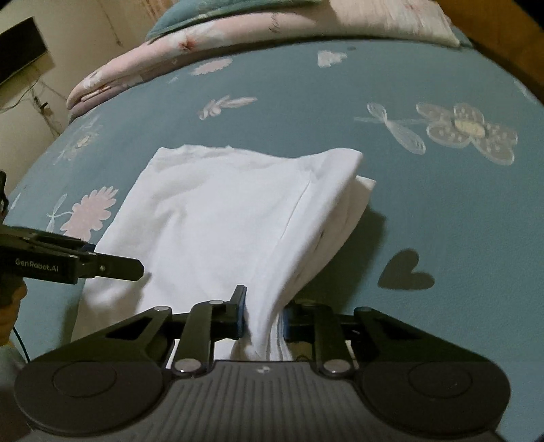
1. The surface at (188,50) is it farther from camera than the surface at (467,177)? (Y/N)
Y.
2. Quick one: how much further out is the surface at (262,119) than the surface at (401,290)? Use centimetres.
19.1 cm.
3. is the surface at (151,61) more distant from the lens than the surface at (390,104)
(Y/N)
Y.
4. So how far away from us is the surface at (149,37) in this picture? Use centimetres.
74.7 cm.
